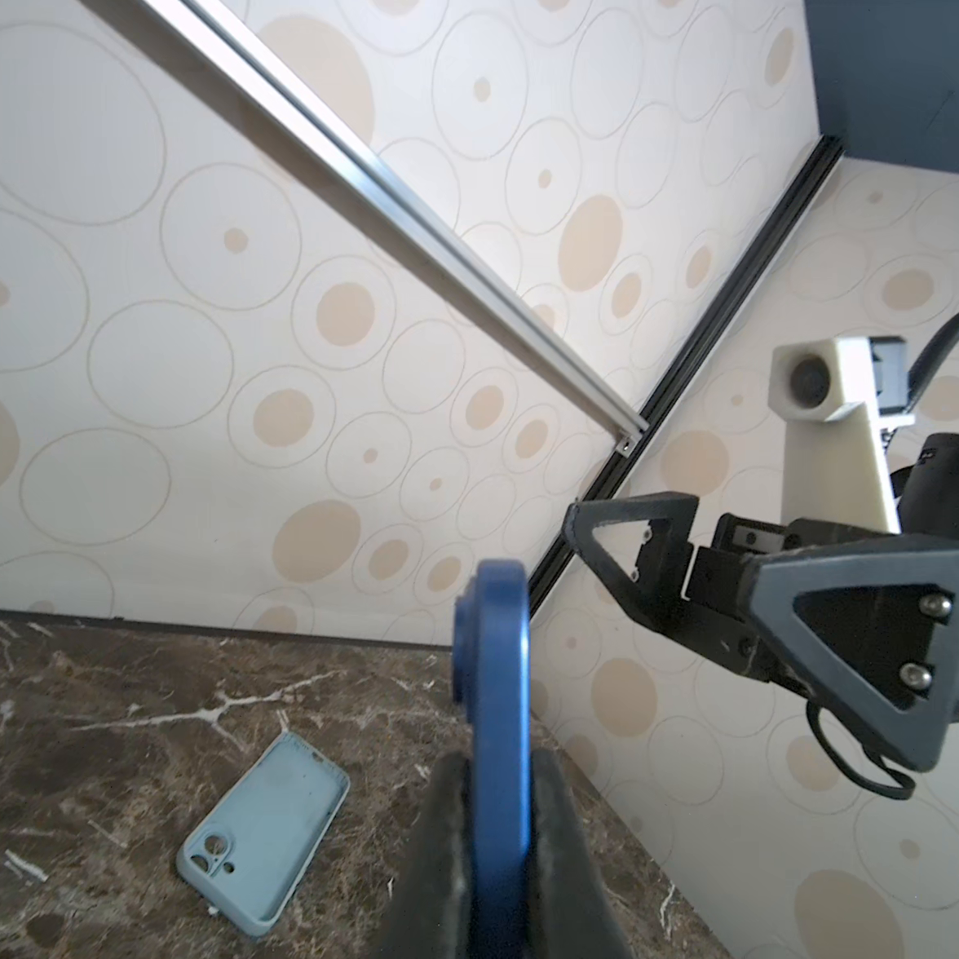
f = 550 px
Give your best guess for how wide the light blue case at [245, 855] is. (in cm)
7.6
